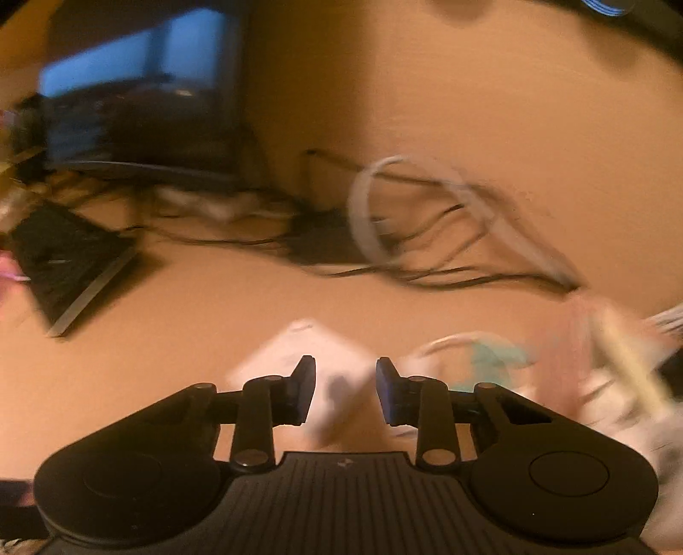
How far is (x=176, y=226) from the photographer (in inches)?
15.11

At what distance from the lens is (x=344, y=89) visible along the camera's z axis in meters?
0.303

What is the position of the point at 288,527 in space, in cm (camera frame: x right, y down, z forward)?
(-0.9, 3.6, 3.7)

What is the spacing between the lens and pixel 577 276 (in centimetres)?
27.9

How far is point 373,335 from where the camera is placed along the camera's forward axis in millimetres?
255

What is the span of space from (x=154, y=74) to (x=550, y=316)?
0.484 m

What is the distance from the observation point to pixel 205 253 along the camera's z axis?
333mm

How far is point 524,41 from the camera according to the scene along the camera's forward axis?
19.4cm

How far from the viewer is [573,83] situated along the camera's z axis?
0.631 feet

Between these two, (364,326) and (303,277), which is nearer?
(364,326)

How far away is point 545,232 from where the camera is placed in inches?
11.03

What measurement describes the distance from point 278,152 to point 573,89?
35.7cm

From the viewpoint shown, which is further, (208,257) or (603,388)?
(208,257)

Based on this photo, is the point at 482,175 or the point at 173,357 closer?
the point at 173,357

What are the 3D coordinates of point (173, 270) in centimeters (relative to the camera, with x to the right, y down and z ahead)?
(-18.3, -1.9, 30.3)

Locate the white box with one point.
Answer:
(298, 354)

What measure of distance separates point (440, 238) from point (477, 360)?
0.522 feet

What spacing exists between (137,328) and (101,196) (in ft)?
1.472
